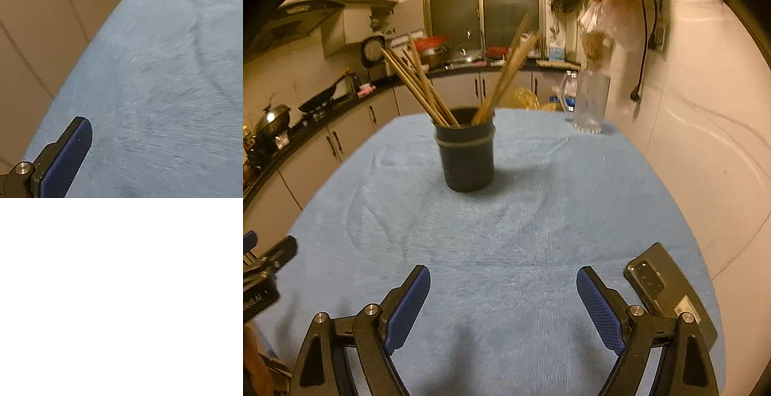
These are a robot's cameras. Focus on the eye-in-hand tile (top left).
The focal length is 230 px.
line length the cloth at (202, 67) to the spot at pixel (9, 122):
86.1 cm
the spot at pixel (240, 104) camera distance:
19.5 cm
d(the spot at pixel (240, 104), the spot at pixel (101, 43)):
20.0 cm
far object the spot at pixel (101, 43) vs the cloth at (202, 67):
The spot at pixel (101, 43)
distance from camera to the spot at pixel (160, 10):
31.9 cm
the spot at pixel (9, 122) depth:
87.0 cm
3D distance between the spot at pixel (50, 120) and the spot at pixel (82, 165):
7.1 cm
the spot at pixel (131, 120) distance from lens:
22.5 cm
